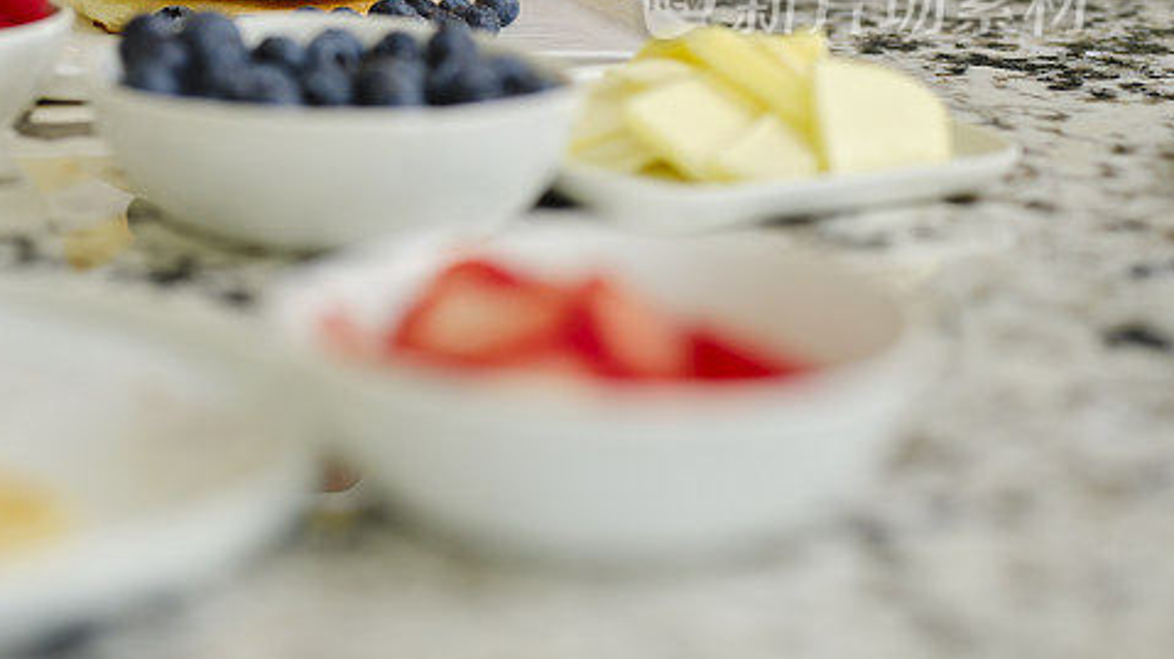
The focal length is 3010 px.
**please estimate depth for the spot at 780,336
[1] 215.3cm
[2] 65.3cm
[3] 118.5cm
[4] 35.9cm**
[2] 65.3cm

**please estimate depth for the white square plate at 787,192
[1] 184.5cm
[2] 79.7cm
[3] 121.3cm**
[2] 79.7cm

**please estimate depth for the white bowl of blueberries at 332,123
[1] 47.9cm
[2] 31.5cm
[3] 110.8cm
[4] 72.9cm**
[4] 72.9cm

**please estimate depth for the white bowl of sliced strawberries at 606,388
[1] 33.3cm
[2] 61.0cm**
[2] 61.0cm

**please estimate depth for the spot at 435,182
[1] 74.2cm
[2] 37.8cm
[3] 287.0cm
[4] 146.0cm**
[1] 74.2cm

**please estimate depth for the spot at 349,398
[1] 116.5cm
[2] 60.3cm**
[2] 60.3cm

